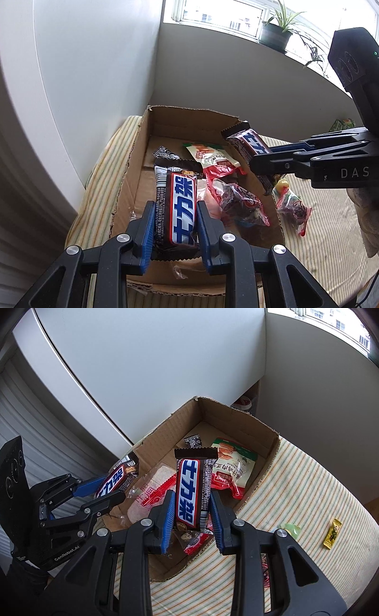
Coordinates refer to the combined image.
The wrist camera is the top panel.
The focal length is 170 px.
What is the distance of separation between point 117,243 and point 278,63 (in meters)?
0.830

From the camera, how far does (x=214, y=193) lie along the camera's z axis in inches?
6.29

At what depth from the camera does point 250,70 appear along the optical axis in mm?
649

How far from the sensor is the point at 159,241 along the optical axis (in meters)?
0.094

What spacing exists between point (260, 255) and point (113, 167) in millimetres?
229

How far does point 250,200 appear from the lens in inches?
6.41

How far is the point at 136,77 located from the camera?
39.1 cm

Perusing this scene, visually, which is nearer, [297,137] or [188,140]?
[188,140]

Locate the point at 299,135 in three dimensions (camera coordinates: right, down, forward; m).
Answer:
(0.678, -0.121, 0.881)

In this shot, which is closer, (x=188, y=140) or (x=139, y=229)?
(x=139, y=229)

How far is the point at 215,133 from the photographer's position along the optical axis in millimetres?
309

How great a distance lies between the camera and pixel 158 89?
721 millimetres

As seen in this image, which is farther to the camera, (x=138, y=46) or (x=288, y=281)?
(x=138, y=46)

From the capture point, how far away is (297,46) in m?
1.111

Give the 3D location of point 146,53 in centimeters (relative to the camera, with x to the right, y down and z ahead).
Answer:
(-12.2, -30.7, 43.7)

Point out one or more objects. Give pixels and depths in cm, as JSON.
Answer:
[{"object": "box", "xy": [135, 155], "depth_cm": 20.3}]

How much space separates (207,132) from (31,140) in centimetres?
27.0

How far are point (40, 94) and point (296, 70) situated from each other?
895mm
